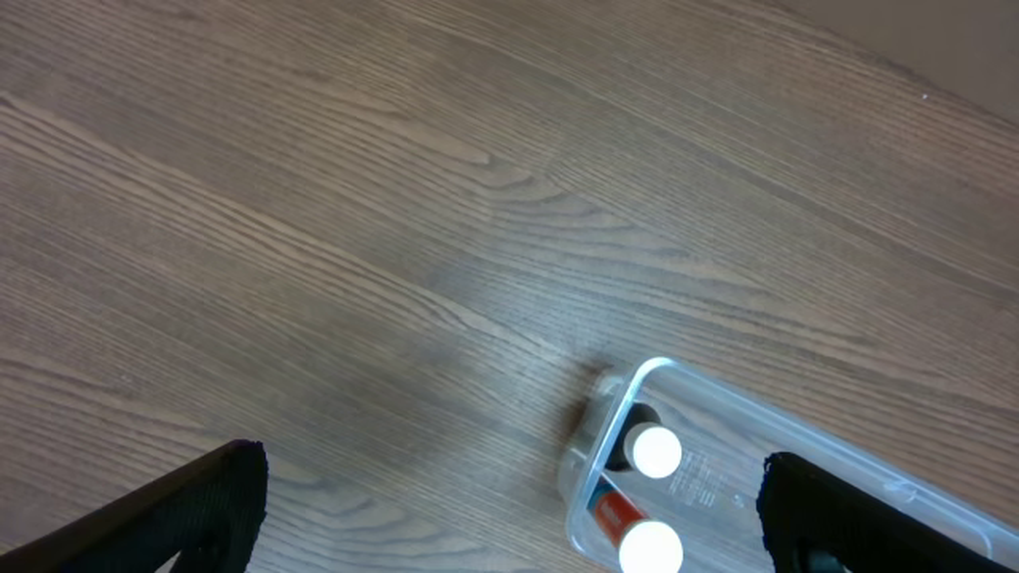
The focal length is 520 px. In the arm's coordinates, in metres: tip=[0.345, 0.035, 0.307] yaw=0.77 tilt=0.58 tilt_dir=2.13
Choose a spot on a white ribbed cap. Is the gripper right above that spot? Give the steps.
White ribbed cap: at (648, 546)
Going straight down, the gripper lands at: (453, 375)
Offset right in the picture: about 0.100 m
Offset up in the picture: about -0.082 m
Picture right, in the arm's axes = (cos(yaw), sin(yaw)) = (cos(0.77), sin(0.77)) = (0.718, 0.696)
Picture up, in the arm's axes = (-sin(yaw), cos(yaw)) = (-0.696, 0.718)
Move = offset right * picture right + offset up * picture up = 0.100 * (0.718, 0.696) + (-0.082) * (-0.696, 0.718) = (0.129, 0.011) m
Goal = tip + move = (0.345, 0.035) + (0.129, 0.011) = (0.474, 0.046) m
Distance to move = sqrt(0.129^2 + 0.011^2) = 0.129 m
Lined up (within 0.02 m)? 0.129 >= 0.02, so no
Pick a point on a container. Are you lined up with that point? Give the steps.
Container: at (734, 430)
Going straight down, the gripper lands at: (453, 375)
Offset right in the picture: about 0.233 m
Offset up in the picture: about -0.044 m
Picture right, in the arm's axes = (cos(yaw), sin(yaw)) = (cos(0.77), sin(0.77)) = (0.718, 0.696)
Picture up, in the arm's axes = (-sin(yaw), cos(yaw)) = (-0.696, 0.718)
Move = offset right * picture right + offset up * picture up = 0.233 * (0.718, 0.696) + (-0.044) * (-0.696, 0.718) = (0.198, 0.131) m
Goal = tip + move = (0.345, 0.035) + (0.198, 0.131) = (0.543, 0.166) m
Distance to move = sqrt(0.198^2 + 0.131^2) = 0.237 m
Lined up (within 0.02 m)? 0.237 >= 0.02, so no
